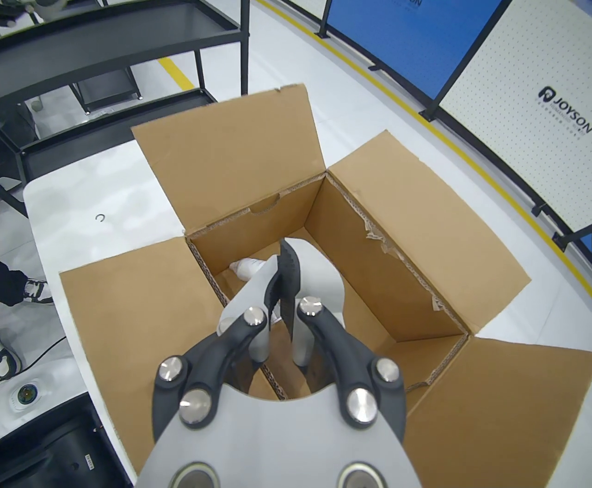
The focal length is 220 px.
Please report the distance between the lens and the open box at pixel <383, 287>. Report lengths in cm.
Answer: 35.9cm
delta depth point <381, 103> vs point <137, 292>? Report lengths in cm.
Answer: 172.3cm
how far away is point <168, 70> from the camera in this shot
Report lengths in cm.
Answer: 163.2cm
